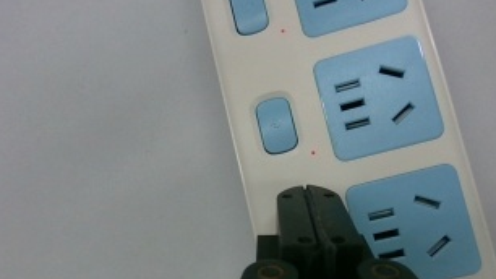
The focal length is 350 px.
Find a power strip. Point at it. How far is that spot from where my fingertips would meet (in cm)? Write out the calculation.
Where the fingertips would meet: pixel (307, 215), depth ≈ 11.4 cm
Power strip: pixel (342, 117), depth ≈ 11.3 cm
Ahead = object depth - fingertip depth = 11.3 - 11.4 = -0.1 cm
Right of the fingertips ≈ 1.1 cm
Down from the fingertips ≈ -3.1 cm
Distance = sqrt(ahead^2 + right^2 + down^2) = sqrt((-0.1)^2 + 1.1^2 + (-3.1)^2) = 3.3 cm
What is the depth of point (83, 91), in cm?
16.0
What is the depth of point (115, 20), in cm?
16.0
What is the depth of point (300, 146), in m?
0.115
